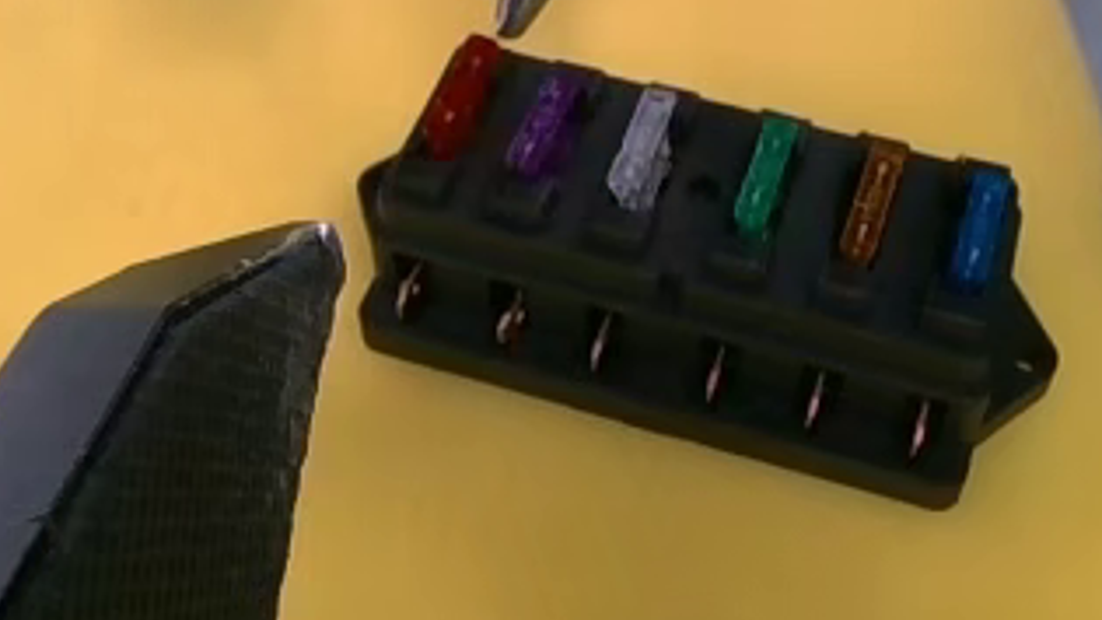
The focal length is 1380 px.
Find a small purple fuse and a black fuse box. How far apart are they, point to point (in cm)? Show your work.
Small purple fuse: pixel (544, 141), depth ≈ 19.8 cm
Black fuse box: pixel (785, 352), depth ≈ 19.0 cm
Offset across the image ≈ 4.5 cm
Depth offset = 19.8 - 19.0 = 0.8 cm
Total distance = sqrt(offset across the image^2 + depth offset^2) = sqrt(4.5^2 + 0.8^2) = 4.6 cm
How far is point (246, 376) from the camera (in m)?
0.085
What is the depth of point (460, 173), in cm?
19.8
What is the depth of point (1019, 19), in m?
0.270
